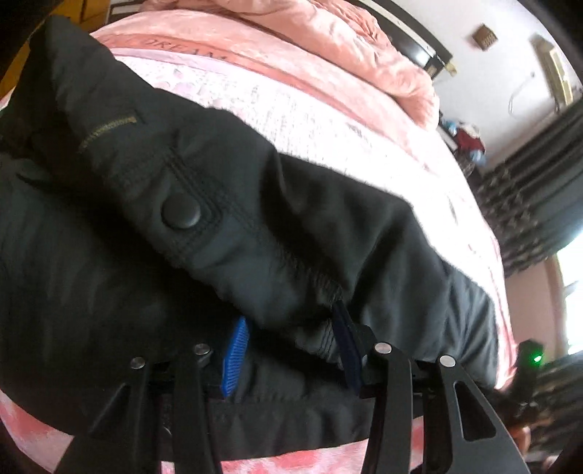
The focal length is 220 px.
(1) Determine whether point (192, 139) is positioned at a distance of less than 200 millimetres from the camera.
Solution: yes
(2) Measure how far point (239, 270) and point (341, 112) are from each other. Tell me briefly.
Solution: About 408 millimetres apart.
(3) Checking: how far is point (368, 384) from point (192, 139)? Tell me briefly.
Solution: Roughly 131 millimetres in a straight line.
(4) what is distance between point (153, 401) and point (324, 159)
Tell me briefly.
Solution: The distance is about 294 millimetres.
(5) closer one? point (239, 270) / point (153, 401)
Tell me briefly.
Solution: Looks like point (153, 401).
